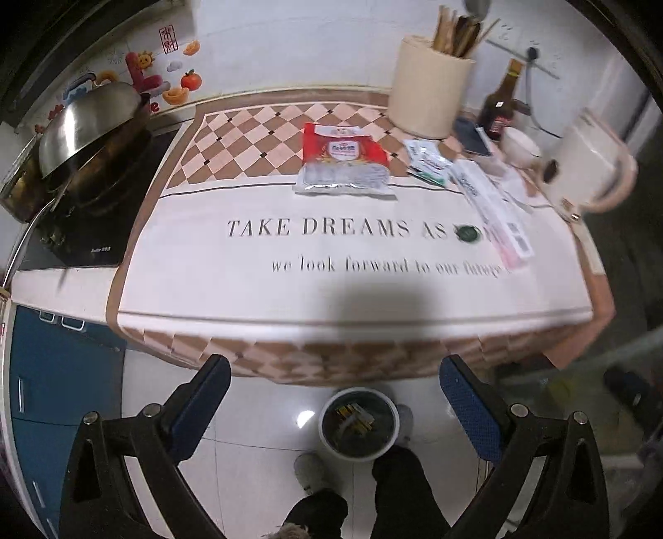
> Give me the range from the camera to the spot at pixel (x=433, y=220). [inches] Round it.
14 in
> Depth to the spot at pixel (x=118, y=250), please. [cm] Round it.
33 cm
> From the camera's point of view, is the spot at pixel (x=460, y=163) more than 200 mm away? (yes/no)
yes
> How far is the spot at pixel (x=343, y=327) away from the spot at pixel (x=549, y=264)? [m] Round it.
0.38 m
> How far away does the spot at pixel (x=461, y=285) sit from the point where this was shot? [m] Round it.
0.31 m
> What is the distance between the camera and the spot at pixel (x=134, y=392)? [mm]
894 mm
